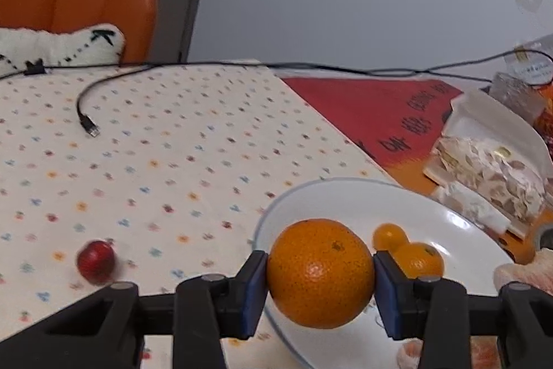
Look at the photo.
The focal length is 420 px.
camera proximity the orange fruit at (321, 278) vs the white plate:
the orange fruit
